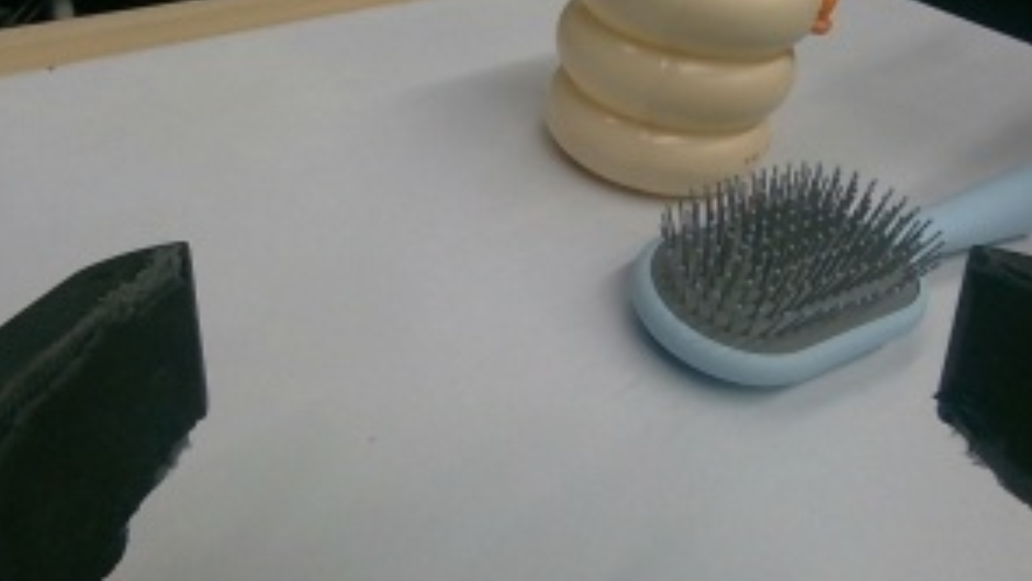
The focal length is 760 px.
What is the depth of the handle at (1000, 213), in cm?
32.6
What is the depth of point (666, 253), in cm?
26.3
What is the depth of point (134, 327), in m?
0.073
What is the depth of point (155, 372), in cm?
7.6
